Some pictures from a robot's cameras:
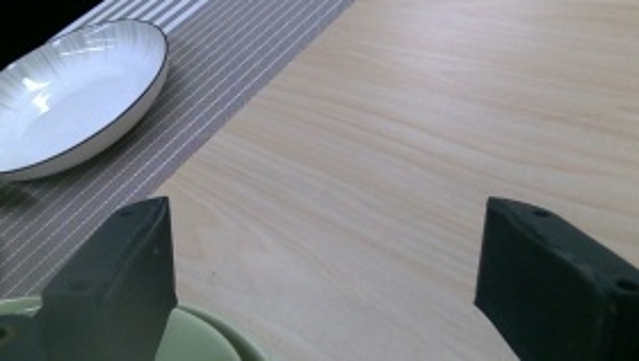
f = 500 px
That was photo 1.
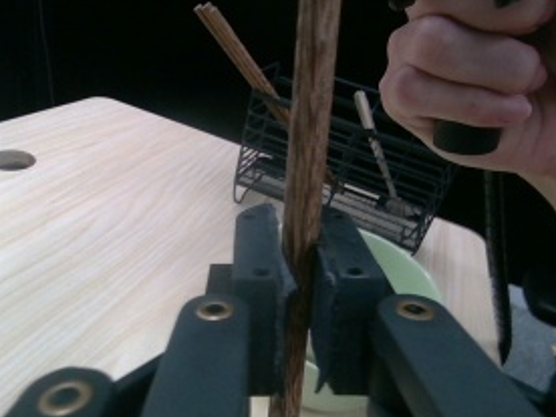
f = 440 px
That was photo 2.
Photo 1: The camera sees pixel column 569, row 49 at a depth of 31.2 cm.
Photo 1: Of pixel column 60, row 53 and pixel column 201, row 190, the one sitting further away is pixel column 60, row 53.
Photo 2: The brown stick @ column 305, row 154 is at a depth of 8.8 cm.
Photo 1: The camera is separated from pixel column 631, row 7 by 32.5 cm.
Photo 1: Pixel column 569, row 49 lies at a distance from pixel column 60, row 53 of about 40.1 cm.
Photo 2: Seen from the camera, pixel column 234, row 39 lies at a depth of 38.1 cm.
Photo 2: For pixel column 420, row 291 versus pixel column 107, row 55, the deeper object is pixel column 107, row 55.
